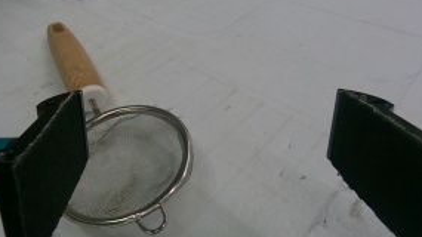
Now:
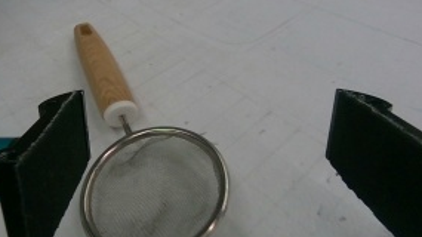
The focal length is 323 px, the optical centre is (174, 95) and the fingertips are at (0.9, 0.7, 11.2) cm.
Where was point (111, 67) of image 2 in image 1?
[82, 58]
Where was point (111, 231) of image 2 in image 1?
[81, 203]
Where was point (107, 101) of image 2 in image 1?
[76, 86]
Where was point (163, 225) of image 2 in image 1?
[131, 194]
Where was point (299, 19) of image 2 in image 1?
[264, 9]
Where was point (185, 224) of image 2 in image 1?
[152, 191]
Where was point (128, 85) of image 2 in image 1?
[99, 75]
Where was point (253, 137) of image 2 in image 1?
[219, 112]
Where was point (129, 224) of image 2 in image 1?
[98, 196]
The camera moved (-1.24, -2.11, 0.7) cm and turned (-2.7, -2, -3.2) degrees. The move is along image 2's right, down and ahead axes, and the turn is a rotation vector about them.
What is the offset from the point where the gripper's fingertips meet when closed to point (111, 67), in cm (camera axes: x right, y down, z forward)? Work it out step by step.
In image 1: (82, 58)
Lens distortion: small
Corrected for the turn = (82, 58) rotated by (2.7, 2, 3.2) degrees = (96, 38)
Disparity in y = 38 - 67 = -29 px
Pixels from centre = 38 - 95 = -57 px
Depth = (focal length * move down - pixels from centre * move ahead) / disparity = (323 * (-2.11) - (-57) * 0.7) / (-29) = (-681.53 - (-39.9)) / (-29) = -641.63 / (-29) = 22.1 cm
Right of the camera = (x - centre x) * depth / focal length = (111 - 174) * 22.1 / 323 = -4.3 cm
Down from the camera = (y - centre y) * depth / focal length = (67 - 95) * 22.1 / 323 = -1.9 cm
Offset = (right, down, depth) - fingertips = (-4.3, -1.9, 22.1) - (0.9, 0.7, 11.2) = (-5.2, -2.6, 10.9) cm
Is that point where the fingertips would close? no
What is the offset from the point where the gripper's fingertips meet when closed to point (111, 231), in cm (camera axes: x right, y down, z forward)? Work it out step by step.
In image 1: (81, 203)
Lens distortion: small
Corrected for the turn = (81, 203) rotated by (2.7, 2, 3.2) degrees = (89, 181)
Disparity in y = 181 - 231 = -50 px
Pixels from centre = 181 - 95 = 86 px
Depth = (focal length * move down - pixels from centre * move ahead) / disparity = (323 * (-2.11) - 86 * 0.7) / (-50) = (-681.53 - 60.2) / (-50) = -741.73 / (-50) = 14.8 cm
Right of the camera = (x - centre x) * depth / focal length = (111 - 174) * 14.8 / 323 = -2.9 cm
Down from the camera = (y - centre y) * depth / focal length = (231 - 95) * 14.8 / 323 = 6.2 cm
Offset = (right, down, depth) - fingertips = (-2.9, 6.2, 14.8) - (0.9, 0.7, 11.2) = (-3.8, 5.5, 3.6) cm
Is that point where the fingertips would close? no
